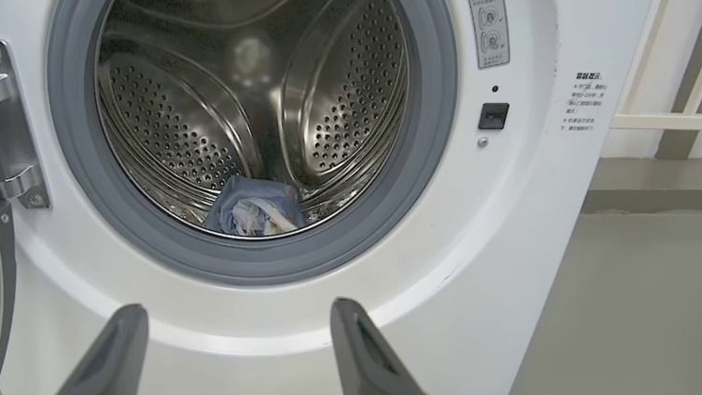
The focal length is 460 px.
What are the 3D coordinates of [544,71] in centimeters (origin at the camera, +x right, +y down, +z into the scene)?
(13.9, -9.2, 37.8)

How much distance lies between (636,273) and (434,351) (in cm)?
74.2

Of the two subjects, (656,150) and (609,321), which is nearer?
(609,321)

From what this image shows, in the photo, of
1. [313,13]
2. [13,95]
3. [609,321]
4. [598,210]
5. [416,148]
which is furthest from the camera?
[598,210]

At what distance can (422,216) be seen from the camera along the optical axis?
425 mm

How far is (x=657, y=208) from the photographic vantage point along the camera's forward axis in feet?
4.455

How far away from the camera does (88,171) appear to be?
0.341 m

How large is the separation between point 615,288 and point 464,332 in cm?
65.2

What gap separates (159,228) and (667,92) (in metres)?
1.452

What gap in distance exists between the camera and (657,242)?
1.169 metres

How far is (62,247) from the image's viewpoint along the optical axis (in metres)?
0.362

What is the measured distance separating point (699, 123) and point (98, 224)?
62.27 inches

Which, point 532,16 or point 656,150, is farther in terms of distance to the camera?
point 656,150

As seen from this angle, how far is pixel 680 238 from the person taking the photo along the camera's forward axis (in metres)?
1.193

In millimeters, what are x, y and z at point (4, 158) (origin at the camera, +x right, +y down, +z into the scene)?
(-255, -31, 298)

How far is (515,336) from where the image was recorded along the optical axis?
0.485 meters

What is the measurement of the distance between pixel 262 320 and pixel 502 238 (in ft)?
0.758

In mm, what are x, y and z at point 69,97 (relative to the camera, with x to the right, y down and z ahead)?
(-210, -77, 315)

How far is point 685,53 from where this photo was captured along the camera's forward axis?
53.51 inches

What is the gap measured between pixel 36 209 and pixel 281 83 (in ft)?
1.243

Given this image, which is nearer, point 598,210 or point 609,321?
point 609,321

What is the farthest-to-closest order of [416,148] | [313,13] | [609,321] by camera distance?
[609,321]
[313,13]
[416,148]

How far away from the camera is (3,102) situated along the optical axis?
11.45 inches
